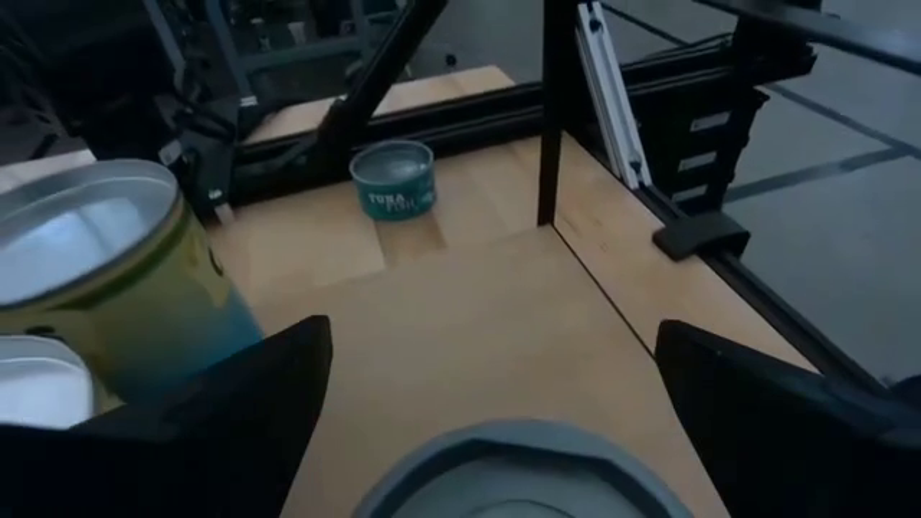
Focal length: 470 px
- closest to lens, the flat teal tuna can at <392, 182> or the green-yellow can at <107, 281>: green-yellow can
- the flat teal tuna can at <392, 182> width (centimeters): 5.8
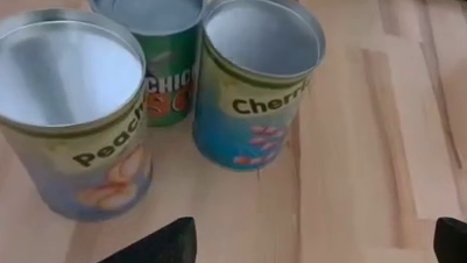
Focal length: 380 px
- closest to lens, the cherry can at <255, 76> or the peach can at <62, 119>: peach can
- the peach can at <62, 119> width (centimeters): 6.9
